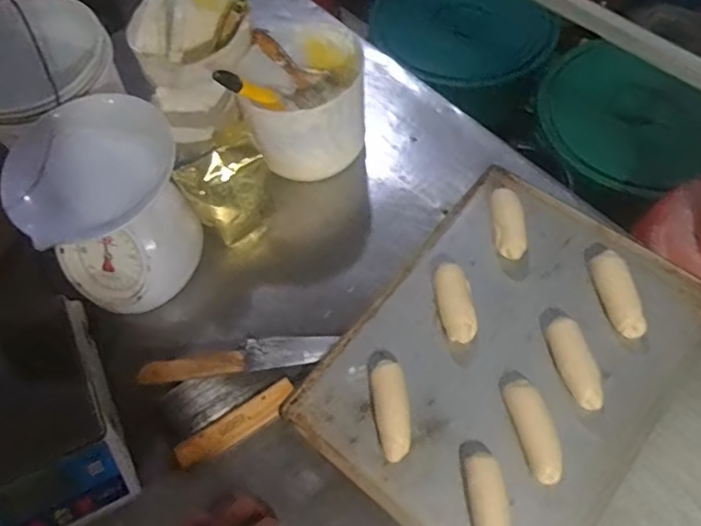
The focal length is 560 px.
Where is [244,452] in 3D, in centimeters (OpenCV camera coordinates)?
(-12.3, 21.9, 64.4)

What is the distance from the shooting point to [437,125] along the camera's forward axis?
846 mm

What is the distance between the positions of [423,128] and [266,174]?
26.7 centimetres

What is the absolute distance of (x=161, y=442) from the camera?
2.121 ft

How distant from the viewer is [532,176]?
822 mm

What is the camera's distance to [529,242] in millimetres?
744

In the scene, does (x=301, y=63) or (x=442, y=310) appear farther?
(x=301, y=63)

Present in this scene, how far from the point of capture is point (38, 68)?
0.812 m

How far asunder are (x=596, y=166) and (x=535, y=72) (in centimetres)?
25.1

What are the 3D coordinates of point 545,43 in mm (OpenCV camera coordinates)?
(430, -487, 1272)

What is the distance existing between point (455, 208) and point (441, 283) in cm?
12.8

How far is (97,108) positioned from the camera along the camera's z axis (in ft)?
2.080

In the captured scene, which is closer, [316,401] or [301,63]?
[316,401]

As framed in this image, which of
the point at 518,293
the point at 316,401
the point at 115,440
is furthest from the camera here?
the point at 518,293

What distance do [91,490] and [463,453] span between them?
15.85 inches

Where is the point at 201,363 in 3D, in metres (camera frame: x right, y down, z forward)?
(-0.177, 0.118, 0.656)

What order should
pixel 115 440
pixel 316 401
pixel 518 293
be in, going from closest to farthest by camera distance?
pixel 115 440
pixel 316 401
pixel 518 293

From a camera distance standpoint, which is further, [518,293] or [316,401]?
[518,293]

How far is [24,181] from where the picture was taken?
61.8 centimetres

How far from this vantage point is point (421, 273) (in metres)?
0.725

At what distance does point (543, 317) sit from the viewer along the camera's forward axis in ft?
2.314

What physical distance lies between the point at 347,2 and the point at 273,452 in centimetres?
171.9

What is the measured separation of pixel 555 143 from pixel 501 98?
0.525ft
